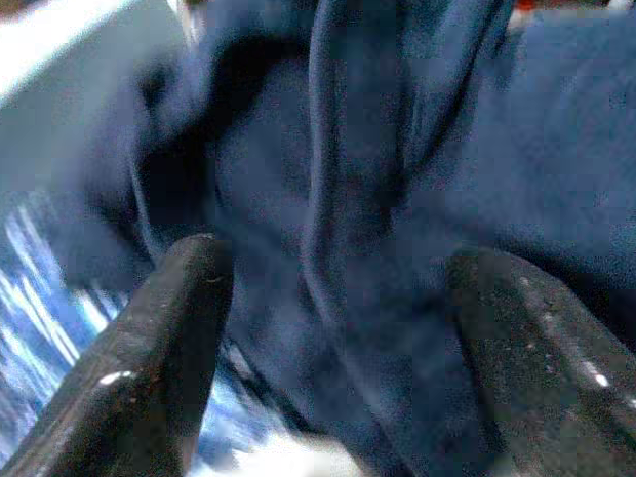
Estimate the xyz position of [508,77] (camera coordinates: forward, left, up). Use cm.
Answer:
(11.7, -5.4, 4.6)

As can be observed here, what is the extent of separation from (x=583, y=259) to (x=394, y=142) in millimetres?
57

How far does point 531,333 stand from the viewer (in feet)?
0.22

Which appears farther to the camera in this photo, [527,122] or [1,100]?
[1,100]

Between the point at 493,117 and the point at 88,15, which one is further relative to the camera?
the point at 88,15

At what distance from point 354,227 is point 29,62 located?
0.26m

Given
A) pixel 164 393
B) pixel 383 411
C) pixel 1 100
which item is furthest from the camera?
pixel 1 100

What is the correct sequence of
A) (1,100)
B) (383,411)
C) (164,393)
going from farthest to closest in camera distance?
(1,100) → (383,411) → (164,393)

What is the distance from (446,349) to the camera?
0.347 ft

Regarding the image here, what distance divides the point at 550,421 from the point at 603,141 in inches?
2.89

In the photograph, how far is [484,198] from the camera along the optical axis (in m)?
0.12

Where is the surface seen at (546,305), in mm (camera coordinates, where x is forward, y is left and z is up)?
(67, -37, -11)

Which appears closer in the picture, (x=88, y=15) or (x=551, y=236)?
(x=551, y=236)

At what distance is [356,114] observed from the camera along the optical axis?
0.12 m

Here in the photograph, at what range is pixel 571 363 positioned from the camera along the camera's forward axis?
0.197ft

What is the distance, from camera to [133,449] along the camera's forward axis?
5.8cm

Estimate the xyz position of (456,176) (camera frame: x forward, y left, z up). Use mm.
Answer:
(122, -41, 18)

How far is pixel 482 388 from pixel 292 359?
55 millimetres

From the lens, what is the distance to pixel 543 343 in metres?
0.07

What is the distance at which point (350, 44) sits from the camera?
0.368ft

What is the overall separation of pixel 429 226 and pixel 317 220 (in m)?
0.03

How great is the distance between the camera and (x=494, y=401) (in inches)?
3.05

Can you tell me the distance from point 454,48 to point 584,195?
0.179ft
